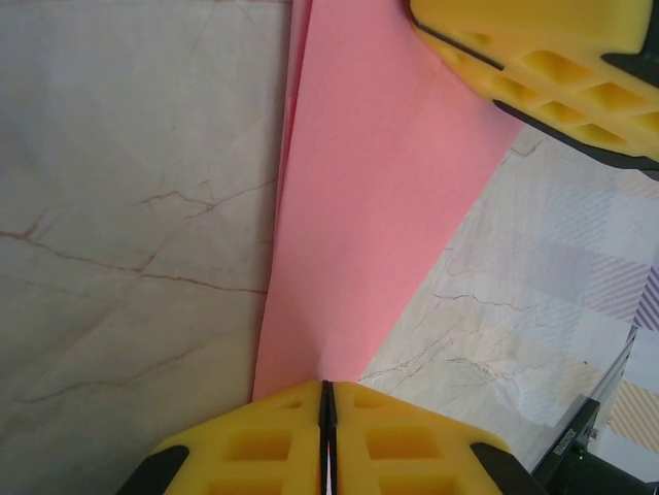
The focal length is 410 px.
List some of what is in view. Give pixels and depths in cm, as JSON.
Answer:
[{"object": "sheet", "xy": [360, 206], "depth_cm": 8.7}]

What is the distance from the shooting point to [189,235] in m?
0.062

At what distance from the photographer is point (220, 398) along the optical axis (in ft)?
0.247

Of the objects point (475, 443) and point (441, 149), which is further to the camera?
point (441, 149)

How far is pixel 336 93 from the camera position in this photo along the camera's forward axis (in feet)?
0.244

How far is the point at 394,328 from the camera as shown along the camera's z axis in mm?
111

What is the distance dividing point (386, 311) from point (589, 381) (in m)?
0.387

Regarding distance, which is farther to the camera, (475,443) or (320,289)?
(320,289)

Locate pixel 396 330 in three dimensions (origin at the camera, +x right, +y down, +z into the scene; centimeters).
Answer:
(2.0, 2.3, 11.2)

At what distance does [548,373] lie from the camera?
25.7cm

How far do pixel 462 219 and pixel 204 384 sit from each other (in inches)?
3.41

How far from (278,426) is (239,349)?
0.015 metres

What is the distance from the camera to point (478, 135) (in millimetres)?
113

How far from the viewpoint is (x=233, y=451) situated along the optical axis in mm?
67

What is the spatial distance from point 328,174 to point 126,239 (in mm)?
39

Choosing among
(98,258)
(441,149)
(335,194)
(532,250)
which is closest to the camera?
(98,258)

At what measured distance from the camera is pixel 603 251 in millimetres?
273

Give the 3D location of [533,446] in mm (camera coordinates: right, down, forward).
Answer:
(151, 141, 287)
